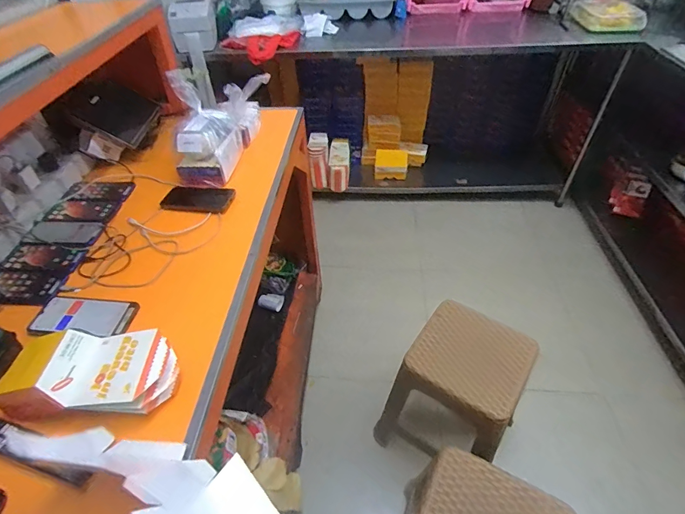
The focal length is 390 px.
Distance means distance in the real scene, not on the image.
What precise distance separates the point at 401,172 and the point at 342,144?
1.123ft

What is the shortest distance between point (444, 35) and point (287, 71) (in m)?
0.73

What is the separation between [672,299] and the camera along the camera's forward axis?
5.705 feet

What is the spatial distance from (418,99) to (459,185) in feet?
1.59

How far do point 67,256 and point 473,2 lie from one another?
1.79 meters

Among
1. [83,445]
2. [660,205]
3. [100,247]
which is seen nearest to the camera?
[83,445]

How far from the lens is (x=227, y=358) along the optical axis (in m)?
0.62

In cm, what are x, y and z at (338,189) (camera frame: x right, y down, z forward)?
(-2.3, -34.3, 198.5)

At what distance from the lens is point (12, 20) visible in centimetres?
81.5

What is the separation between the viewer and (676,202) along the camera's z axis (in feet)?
4.77

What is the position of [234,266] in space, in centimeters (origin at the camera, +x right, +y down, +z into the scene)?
(-22.3, 2.0, 79.2)

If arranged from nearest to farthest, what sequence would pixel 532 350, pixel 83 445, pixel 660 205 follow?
pixel 83 445
pixel 532 350
pixel 660 205

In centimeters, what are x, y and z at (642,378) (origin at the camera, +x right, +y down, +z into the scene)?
(108.9, 44.1, 148.9)

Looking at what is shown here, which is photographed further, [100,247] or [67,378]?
[100,247]

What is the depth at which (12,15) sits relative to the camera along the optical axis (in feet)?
2.70

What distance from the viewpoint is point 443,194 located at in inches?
81.90

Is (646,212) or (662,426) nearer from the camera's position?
(662,426)

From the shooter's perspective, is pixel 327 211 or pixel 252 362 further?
pixel 327 211

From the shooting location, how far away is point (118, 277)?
0.72 meters

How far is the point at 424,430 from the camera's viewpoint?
1.32 meters

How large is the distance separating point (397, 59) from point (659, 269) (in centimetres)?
148.6

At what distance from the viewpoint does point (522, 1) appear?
1665 millimetres

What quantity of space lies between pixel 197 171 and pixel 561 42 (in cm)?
153.7
